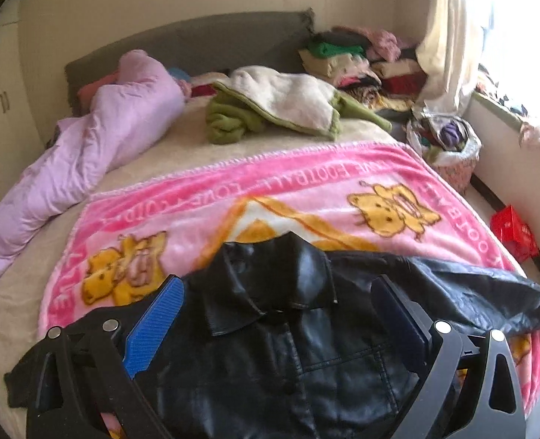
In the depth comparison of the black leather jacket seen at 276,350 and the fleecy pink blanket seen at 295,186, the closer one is the black leather jacket.
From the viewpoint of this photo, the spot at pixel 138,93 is 0.668 metres away.
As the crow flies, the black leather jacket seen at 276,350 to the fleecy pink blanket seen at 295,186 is 0.368 metres.
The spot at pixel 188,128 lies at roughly 0.895 metres from the camera.
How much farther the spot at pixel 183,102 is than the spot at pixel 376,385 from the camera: 0.721 metres.
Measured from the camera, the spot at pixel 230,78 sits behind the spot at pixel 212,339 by 0.450 metres.
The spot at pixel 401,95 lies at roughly 1.274 metres from the camera.
